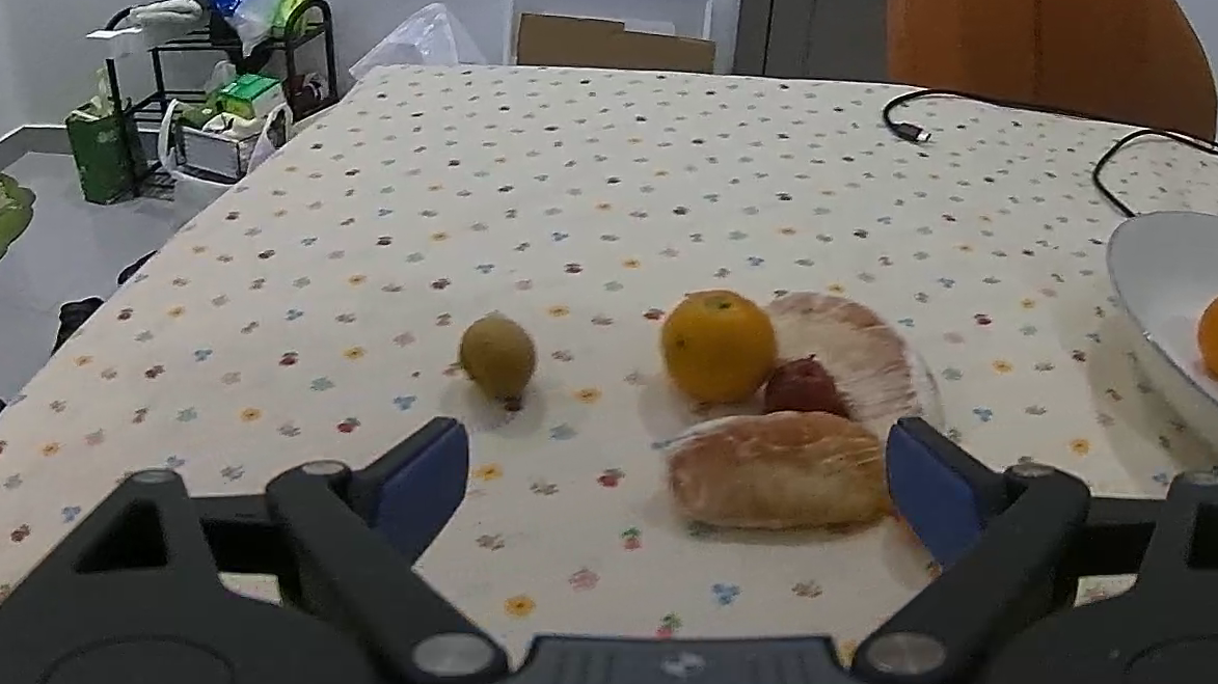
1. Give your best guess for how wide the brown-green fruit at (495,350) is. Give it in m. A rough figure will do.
0.03
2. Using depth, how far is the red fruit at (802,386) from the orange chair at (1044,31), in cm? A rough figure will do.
64
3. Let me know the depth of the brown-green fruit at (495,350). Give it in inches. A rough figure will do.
10
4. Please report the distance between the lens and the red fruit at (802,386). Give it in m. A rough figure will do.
0.25
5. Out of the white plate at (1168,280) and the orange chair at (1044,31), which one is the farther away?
orange chair
